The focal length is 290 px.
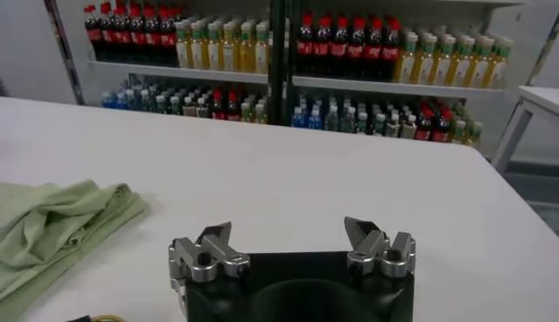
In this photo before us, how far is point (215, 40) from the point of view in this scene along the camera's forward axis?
1.282m

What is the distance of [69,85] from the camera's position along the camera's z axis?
2.174m

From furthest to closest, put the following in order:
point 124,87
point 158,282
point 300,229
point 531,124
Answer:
point 531,124 > point 124,87 > point 300,229 > point 158,282

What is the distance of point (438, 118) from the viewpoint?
4.244 ft

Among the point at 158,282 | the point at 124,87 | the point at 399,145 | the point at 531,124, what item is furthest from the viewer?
the point at 531,124

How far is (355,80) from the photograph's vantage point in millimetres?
1246

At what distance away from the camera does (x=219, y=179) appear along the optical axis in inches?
18.17

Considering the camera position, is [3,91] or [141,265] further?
[3,91]

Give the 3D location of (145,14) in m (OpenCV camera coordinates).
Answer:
(-0.612, -0.667, 1.280)

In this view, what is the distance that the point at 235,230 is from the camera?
36.8 cm

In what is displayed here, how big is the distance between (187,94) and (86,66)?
1.596 feet

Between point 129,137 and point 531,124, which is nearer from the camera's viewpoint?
point 129,137

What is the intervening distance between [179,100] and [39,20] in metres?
1.427

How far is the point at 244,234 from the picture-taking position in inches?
14.27

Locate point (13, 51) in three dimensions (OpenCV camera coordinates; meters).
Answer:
(-1.965, -0.825, 2.103)

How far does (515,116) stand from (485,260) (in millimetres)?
1015

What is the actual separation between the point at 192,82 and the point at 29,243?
1.440 metres

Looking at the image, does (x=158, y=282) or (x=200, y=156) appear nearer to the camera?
(x=158, y=282)

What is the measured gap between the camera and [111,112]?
67.0 cm

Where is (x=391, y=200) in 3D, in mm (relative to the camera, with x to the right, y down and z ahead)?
(163, 54, 433)

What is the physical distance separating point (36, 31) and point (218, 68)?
165.4 cm

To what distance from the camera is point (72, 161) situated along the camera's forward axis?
1.604ft

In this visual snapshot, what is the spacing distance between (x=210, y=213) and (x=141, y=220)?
0.288ft
